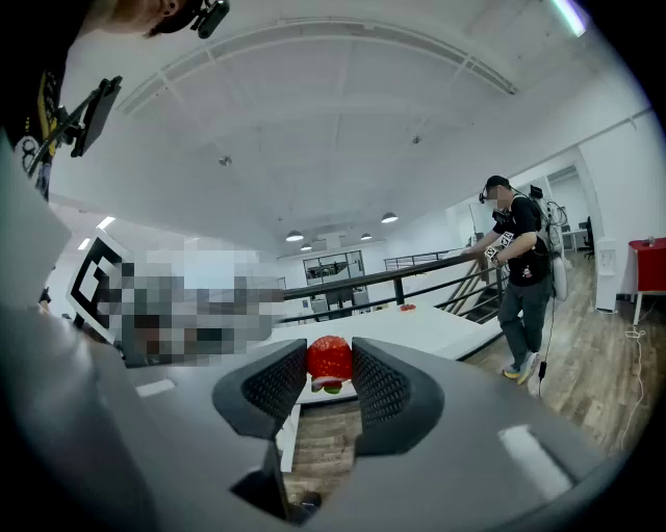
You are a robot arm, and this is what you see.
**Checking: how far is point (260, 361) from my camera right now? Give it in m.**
Depth: 0.065 m.

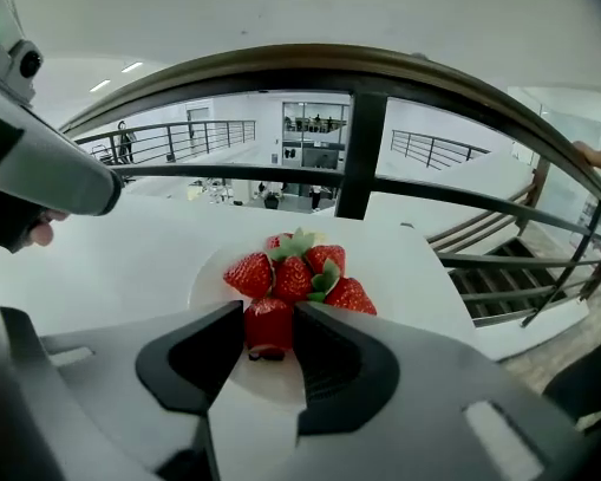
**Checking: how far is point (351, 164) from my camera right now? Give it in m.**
Depth: 0.282 m.

